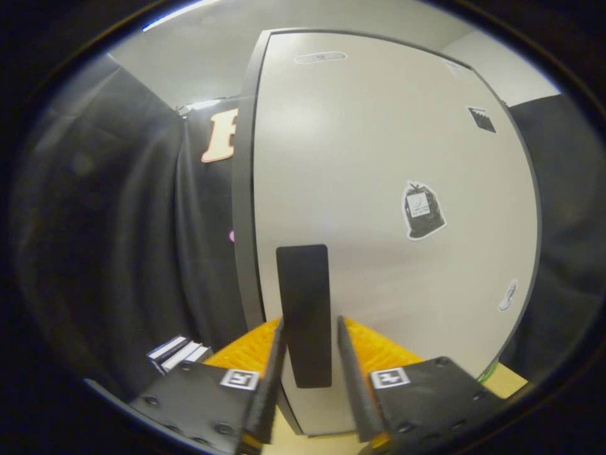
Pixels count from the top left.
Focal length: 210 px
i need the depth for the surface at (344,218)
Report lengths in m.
0.147 meters
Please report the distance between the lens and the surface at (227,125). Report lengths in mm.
691 millimeters
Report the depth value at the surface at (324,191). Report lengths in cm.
14.7 centimeters
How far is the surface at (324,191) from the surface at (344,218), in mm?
27 millimeters
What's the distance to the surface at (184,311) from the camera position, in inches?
23.2 inches
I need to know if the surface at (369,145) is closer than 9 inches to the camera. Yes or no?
yes
